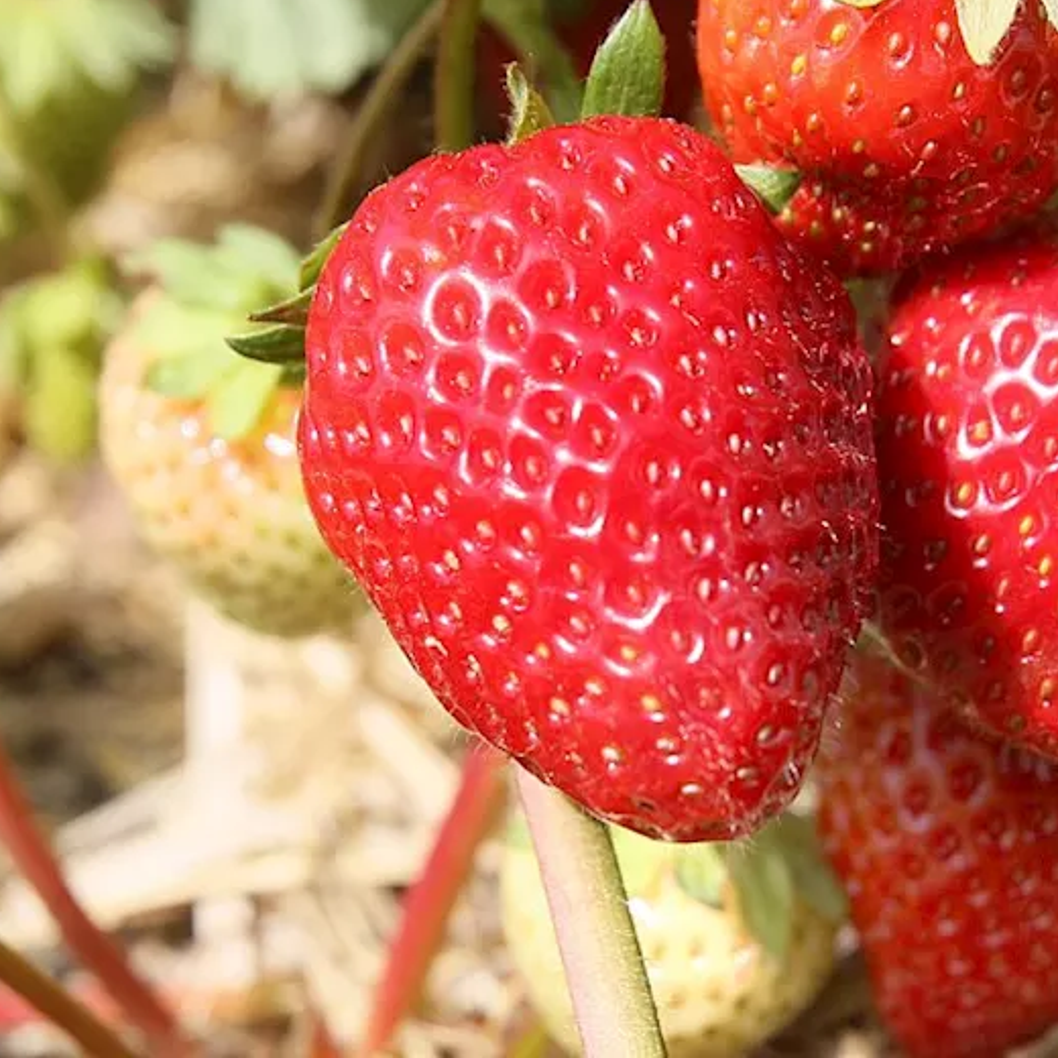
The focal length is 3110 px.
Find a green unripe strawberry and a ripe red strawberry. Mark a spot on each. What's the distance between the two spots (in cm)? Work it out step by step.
Green unripe strawberry: at (218, 442), depth ≈ 21.0 cm
Ripe red strawberry: at (599, 464), depth ≈ 15.8 cm
Gap in the image plane ≈ 2.7 cm
Depth gap = 21.0 - 15.8 = 5.2 cm
Total distance = √(gap in the image plane² + depth gap²) = √(2.7² + 5.2²) = 5.9 cm
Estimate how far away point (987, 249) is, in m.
0.183
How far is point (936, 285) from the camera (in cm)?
18.3
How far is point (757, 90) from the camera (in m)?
0.171
